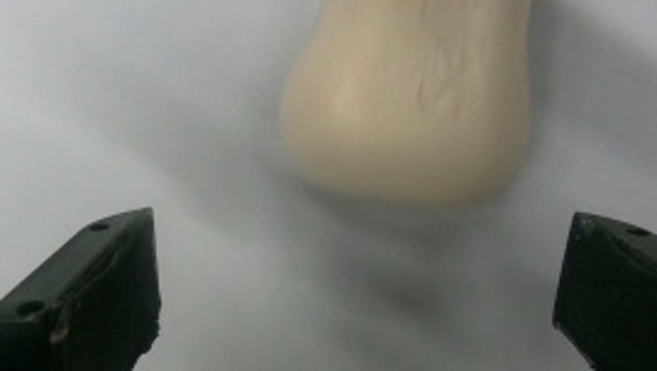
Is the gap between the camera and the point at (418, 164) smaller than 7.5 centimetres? no
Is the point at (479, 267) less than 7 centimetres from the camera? no
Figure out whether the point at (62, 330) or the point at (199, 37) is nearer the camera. the point at (62, 330)
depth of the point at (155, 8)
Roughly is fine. 13 centimetres
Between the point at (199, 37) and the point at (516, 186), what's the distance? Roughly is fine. 9 centimetres
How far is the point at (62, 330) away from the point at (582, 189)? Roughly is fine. 12 centimetres
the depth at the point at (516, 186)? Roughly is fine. 14 centimetres
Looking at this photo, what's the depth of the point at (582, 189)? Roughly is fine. 14 centimetres
